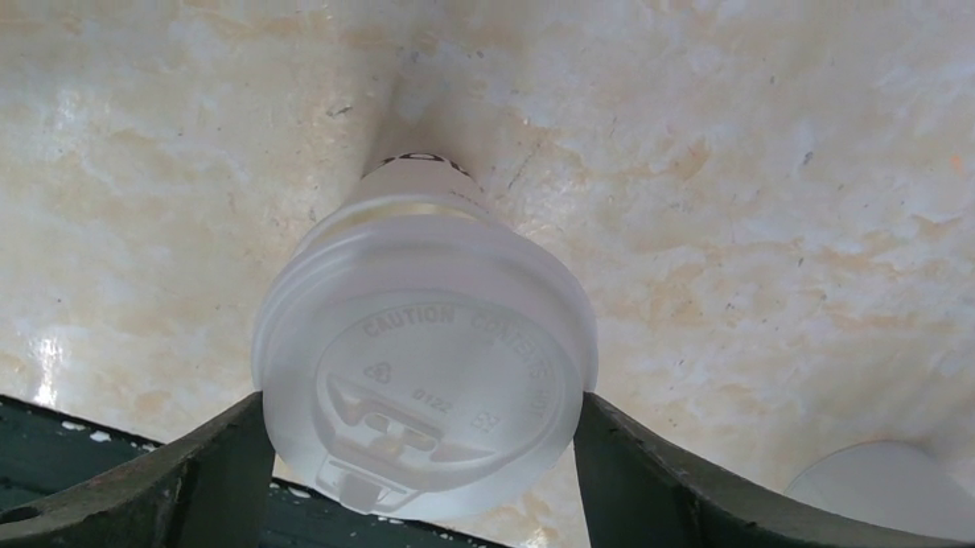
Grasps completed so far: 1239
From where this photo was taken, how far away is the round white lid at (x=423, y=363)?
Around 12.9 cm

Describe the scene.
A white disposable cup with a plastic lid is seen from above, between two dark gripper fingers. The surface beneath is cream and tan with a marbled pattern. A round white object is partly visible in the lower right, and a dark strip with chipped paint runs along the lower left.

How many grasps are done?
1239 grasps

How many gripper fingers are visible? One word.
Two

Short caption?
Gripper at a lidded white cup

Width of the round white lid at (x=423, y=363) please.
Around 8.3 cm

